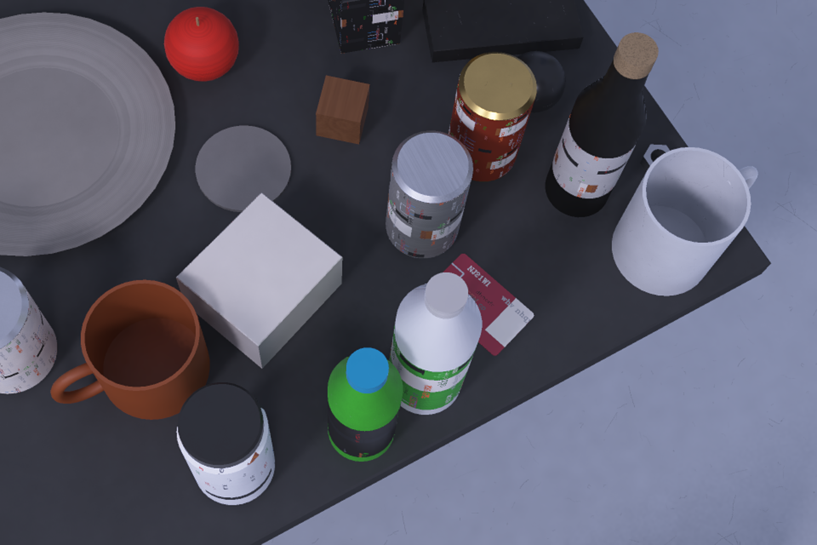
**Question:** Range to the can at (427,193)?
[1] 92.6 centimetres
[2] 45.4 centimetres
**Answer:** [1]

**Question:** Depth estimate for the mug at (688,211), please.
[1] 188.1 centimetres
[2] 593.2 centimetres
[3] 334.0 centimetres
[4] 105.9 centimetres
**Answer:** [4]

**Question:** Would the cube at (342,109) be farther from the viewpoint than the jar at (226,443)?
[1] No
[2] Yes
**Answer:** [2]

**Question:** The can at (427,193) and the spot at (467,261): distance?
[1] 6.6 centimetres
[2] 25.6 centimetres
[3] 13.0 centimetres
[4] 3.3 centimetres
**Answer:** [3]

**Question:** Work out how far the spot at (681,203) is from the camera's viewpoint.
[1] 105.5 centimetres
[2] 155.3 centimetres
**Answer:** [1]

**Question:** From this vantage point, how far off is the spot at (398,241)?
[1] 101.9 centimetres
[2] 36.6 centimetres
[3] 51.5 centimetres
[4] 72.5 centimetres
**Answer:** [1]

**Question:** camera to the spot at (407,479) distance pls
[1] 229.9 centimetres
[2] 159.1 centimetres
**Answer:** [2]

